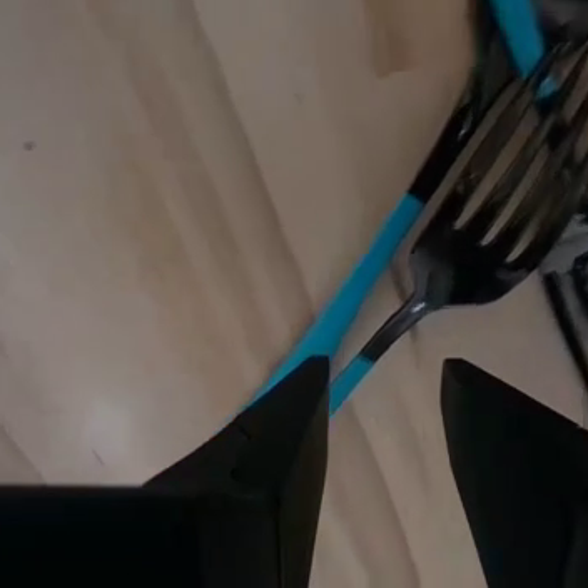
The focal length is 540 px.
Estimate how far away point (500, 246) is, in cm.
9.9
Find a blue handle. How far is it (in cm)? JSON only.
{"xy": [321, 339], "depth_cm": 13.2}
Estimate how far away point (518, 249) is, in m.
0.10
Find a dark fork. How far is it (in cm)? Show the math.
Location: (466, 268)
Edge pixels: (435, 215), (531, 272)
Apparent span = sqrt((531 - 435)^2 + (272 - 215)^2) = 112 px
Actual span: about 2.1 cm
Distance = focal length * actual span / apparent span = 540 * 2.1 / 112 = 10.1 cm
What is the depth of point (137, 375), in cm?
14.8
